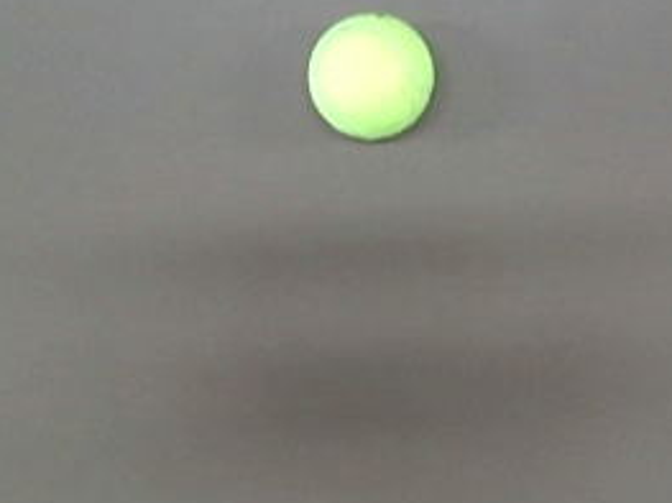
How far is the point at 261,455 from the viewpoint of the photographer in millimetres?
619

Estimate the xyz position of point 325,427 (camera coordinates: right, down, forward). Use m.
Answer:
(-0.005, 0.106, 0.610)

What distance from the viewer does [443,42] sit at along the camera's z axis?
545 millimetres

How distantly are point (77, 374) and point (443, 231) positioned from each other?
0.236 meters

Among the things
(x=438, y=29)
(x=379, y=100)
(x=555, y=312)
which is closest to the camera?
(x=379, y=100)

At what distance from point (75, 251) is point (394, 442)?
22.2 cm

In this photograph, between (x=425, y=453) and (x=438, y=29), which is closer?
(x=438, y=29)

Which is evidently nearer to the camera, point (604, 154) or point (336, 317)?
point (604, 154)

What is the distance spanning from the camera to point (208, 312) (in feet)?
1.962

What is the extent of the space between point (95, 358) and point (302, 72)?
21.3cm

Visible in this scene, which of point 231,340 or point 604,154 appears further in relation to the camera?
point 231,340

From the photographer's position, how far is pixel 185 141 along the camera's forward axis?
57.3 cm

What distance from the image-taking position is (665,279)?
56.8 cm

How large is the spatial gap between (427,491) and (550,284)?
0.151 m

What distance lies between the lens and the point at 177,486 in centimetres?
62.9

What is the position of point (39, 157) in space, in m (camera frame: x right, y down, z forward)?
(-0.168, -0.055, 0.583)

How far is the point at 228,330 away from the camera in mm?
600

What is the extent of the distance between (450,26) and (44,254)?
0.271 metres

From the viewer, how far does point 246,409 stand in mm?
612

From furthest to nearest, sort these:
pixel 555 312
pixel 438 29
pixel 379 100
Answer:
1. pixel 555 312
2. pixel 438 29
3. pixel 379 100

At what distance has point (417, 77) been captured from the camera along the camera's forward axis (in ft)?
1.658

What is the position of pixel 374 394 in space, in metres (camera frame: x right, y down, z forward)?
(0.024, 0.086, 0.602)

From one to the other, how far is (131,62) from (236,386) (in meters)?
0.200
